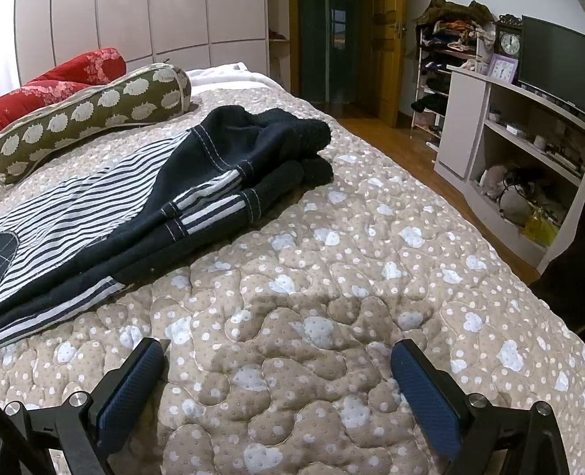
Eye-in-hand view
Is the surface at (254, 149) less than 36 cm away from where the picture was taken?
yes

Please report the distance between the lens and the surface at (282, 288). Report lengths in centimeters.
12.6 cm

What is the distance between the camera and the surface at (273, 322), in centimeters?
11.1 cm

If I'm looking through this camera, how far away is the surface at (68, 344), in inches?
3.6 in

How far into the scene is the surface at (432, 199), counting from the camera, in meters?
0.200 m

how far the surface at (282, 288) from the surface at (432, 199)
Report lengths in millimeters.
150 mm

